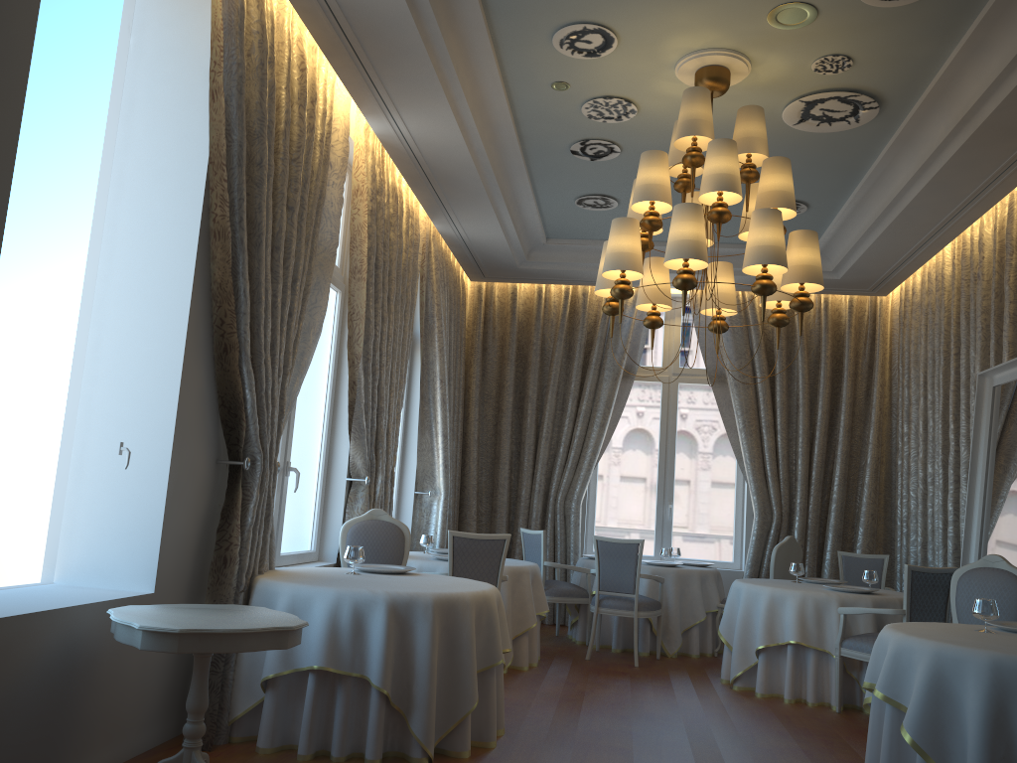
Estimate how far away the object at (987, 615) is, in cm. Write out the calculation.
Endpoints: (985, 598), (985, 633)
Physical size ≈ 17.9 cm
Apparent size = 633 − 598 = 35 px
Focal length ≈ 880 px
Distance from the camera = focal length × physical size / apparent size = 880 × 17.9 / 35 = 450.1 cm
